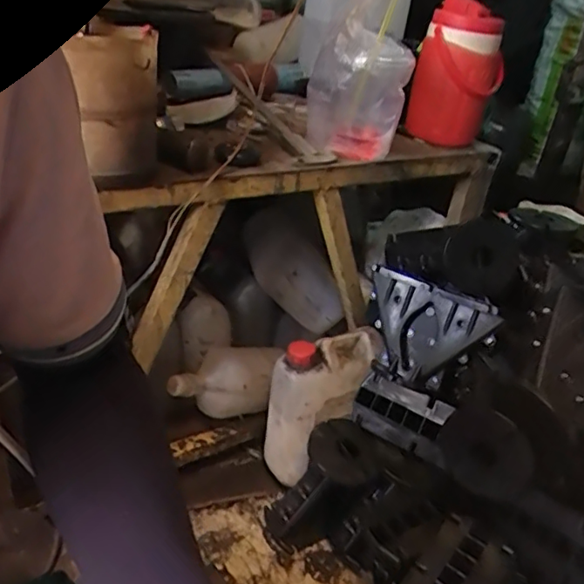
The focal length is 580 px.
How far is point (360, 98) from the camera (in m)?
0.802
